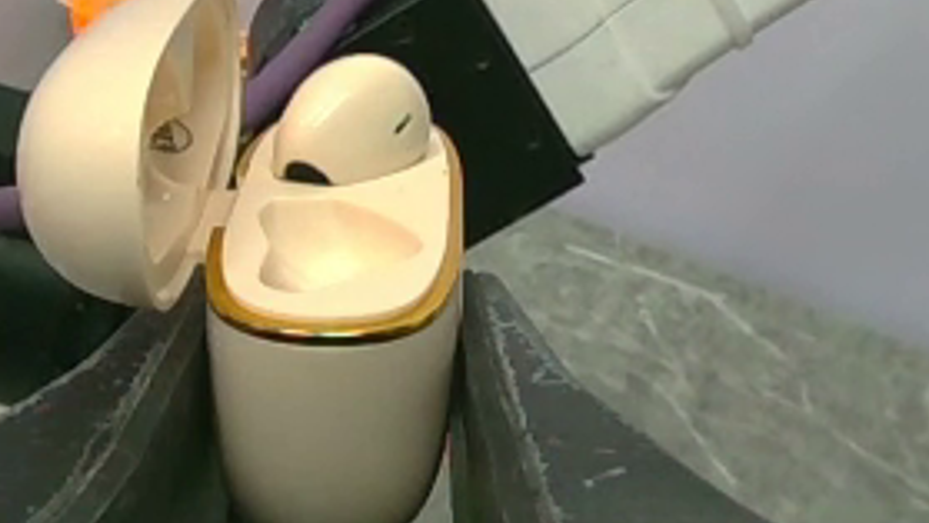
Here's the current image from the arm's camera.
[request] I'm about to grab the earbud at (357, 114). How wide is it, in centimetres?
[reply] 1.6 centimetres
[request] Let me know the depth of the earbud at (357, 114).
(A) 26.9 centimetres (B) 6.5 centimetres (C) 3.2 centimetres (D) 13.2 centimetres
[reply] (D) 13.2 centimetres
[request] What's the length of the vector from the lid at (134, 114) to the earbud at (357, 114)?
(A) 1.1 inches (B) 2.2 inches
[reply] (A) 1.1 inches
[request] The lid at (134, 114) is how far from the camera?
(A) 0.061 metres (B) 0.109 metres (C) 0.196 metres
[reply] (B) 0.109 metres
